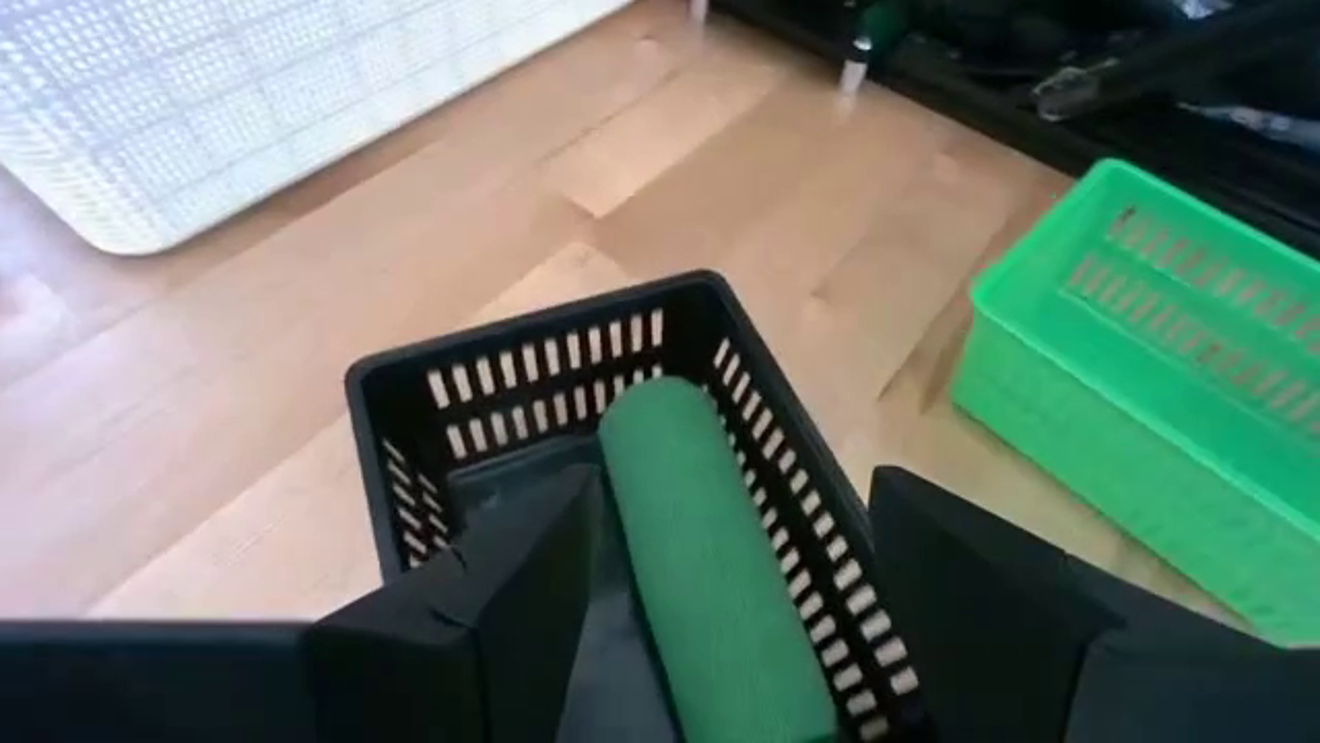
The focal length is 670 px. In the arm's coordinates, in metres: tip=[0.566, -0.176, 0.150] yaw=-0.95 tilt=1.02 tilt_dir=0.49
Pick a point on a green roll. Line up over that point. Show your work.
Green roll: pixel (702, 562)
Where the gripper would land: (624, 664)
Error right in the image ≈ 0.017 m
Error up in the image ≈ 0.020 m
Image right, in the arm's axes = (cos(yaw), sin(yaw)) = (cos(-0.95), sin(-0.95)) = (0.582, -0.813)
Image up, in the arm's axes = (-sin(yaw), cos(yaw)) = (0.813, 0.582)
Move = error right × image right + error up × image up = 0.017 × (0.582, -0.813) + 0.020 × (0.813, 0.582) = (0.026, -0.002) m
Goal = tip + move = (0.566, -0.176) + (0.026, -0.002) = (0.592, -0.178) m
Distance to move = √(0.026² + (-0.002)²) = 0.026 m
Lined up before moving (within 0.02 m)? 0.026 ≥ 0.02, so no
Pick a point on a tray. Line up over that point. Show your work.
Tray: pixel (444, 403)
Where the gripper would land: (624, 664)
Error right in the image ≈ -0.061 m
Error up in the image ≈ 0.066 m
Image right, in the arm's axes = (cos(yaw), sin(yaw)) = (cos(-0.95), sin(-0.95)) = (0.582, -0.813)
Image up, in the arm's axes = (-sin(yaw), cos(yaw)) = (0.813, 0.582)
Move = error right × image right + error up × image up = -0.061 × (0.582, -0.813) + 0.066 × (0.813, 0.582) = (0.018, 0.088) m
Goal = tip + move = (0.566, -0.176) + (0.018, 0.088) = (0.584, -0.088) m
Distance to move = √(0.018² + 0.088²) = 0.090 m
Lined up before moving (within 0.02 m)? 0.090 ≥ 0.02, so no
